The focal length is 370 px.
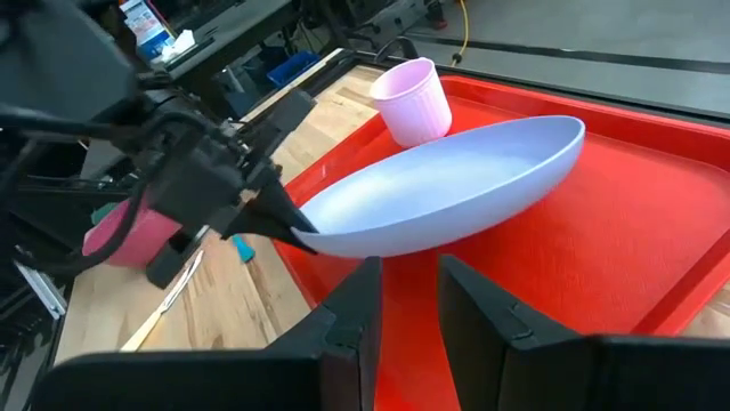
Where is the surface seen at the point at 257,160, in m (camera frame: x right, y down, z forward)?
(-0.090, -0.037, 0.282)

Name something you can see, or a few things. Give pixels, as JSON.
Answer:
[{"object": "tilted lavender plate", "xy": [444, 187]}]

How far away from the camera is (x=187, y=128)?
0.249 meters

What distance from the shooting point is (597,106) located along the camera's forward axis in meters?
0.379

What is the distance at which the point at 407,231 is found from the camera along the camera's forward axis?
0.221 metres

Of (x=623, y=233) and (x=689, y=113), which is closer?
(x=623, y=233)

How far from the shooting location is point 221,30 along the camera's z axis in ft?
3.724

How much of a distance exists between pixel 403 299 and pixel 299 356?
0.319 m

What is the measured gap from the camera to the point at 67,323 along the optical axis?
1.967 feet

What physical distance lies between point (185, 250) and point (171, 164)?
0.078 metres

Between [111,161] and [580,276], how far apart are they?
107.5cm

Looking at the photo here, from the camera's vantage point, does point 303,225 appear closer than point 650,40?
Yes

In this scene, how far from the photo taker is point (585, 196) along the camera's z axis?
0.335m

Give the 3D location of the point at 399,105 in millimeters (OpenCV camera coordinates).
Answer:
(30, -122, 435)

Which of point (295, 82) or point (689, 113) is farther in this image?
point (295, 82)

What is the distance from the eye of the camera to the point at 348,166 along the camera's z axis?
0.542 meters

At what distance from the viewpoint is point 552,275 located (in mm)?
298

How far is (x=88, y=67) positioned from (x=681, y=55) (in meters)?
2.288
